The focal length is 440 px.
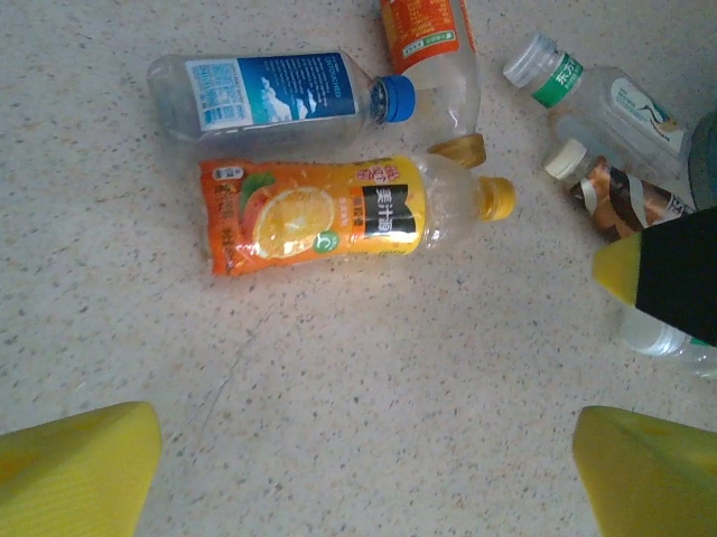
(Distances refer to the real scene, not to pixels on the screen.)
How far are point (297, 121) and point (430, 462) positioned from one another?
0.231 metres

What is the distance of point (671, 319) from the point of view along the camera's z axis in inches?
7.29

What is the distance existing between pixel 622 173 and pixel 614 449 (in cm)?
33.1

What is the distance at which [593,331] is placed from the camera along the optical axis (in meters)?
0.355

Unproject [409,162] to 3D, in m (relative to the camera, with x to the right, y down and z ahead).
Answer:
(0.030, -0.063, 0.260)

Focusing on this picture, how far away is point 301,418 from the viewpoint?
0.265 meters

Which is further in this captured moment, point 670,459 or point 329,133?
point 329,133

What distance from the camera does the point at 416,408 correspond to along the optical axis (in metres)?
0.291

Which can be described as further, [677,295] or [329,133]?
[329,133]

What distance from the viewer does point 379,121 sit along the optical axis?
0.298 metres

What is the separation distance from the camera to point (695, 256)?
0.178 meters

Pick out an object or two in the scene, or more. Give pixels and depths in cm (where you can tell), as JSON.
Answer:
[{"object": "blue cap", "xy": [398, 99], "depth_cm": 28.8}, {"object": "gold cap", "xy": [459, 151], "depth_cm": 29.7}, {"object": "yellow cap", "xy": [496, 198], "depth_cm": 29.2}, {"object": "cream cap", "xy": [565, 159], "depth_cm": 34.8}, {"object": "green-labelled clear bottle", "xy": [595, 101]}]

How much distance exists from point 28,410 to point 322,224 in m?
0.178

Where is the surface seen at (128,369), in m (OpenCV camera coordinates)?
(-0.127, 0.056, 0.240)

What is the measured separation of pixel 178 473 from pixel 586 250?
34.7 centimetres

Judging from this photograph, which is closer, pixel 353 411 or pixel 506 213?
pixel 353 411

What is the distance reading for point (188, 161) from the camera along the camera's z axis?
26.2 centimetres

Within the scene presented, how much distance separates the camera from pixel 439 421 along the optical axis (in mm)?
295
